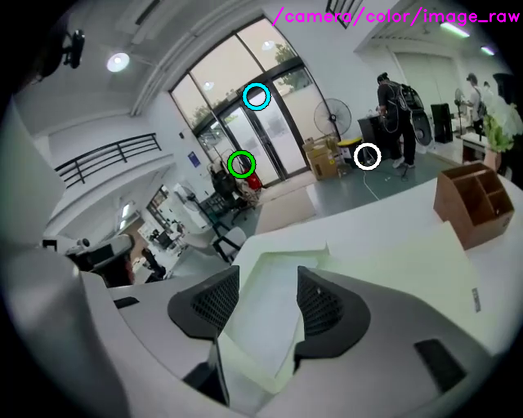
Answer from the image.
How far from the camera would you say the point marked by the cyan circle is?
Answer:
It's roughly 2.46 m from the lens.
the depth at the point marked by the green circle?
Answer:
Close to 3.24 m.
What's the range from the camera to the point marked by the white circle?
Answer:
Looks like 2.11 m.
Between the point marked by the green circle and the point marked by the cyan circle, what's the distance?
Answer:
Best guess: 1.85 m.
